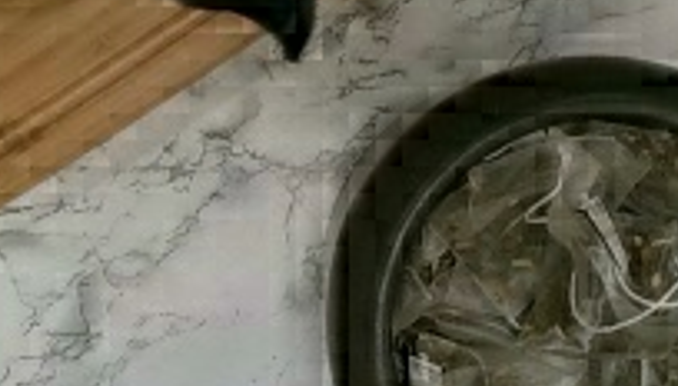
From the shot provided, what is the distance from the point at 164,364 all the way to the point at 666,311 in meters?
0.23

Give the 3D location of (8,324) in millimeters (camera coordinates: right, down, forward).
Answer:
(-141, 56, 437)

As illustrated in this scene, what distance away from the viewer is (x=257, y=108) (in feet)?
1.42

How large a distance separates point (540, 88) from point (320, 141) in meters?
0.15

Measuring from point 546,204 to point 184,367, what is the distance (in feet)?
0.68

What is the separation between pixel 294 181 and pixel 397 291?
0.15m

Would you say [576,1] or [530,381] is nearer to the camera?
[530,381]

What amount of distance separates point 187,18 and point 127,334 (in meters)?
0.14

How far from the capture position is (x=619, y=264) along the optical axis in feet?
0.96

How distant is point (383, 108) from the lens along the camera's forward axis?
0.43 m

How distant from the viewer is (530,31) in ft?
1.42

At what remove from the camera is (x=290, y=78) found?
1.420ft

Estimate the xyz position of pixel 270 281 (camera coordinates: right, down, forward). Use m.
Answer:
(-0.029, 0.038, 0.438)

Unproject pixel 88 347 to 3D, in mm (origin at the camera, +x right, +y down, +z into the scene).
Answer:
(-107, 66, 438)

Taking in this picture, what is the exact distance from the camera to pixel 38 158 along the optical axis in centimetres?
41.5

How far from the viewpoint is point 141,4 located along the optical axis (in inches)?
16.28

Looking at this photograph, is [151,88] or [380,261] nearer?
[380,261]

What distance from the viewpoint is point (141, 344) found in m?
0.44

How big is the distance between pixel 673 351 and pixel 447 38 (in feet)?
0.60

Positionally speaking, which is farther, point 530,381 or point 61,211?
point 61,211

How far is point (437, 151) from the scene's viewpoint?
0.981 feet
